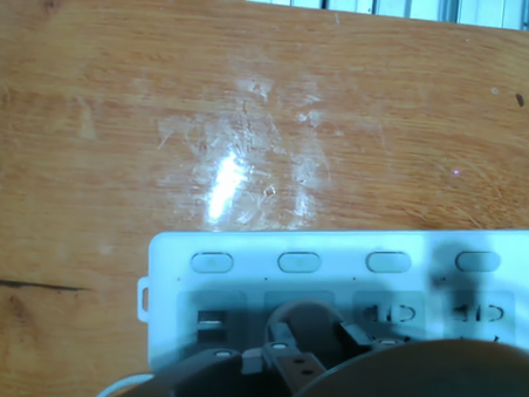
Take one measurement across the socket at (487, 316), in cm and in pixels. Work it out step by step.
True size ≈ 3.4 cm
Edges: (443, 315), (514, 318)
Size in the image = √((514 - 443)² + (318 - 315)²) = 71 px
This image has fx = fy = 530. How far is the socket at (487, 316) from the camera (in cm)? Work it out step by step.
Depth = focal length · true size / size in the image = 530 · 3.4 / 71 = 25.4 cm
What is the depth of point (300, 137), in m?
0.289
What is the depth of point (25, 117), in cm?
29.0
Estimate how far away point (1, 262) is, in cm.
28.6
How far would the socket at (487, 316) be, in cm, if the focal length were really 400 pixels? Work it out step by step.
Depth = focal length · true size / size in the image = 400 · 3.4 / 71 = 19.2 cm
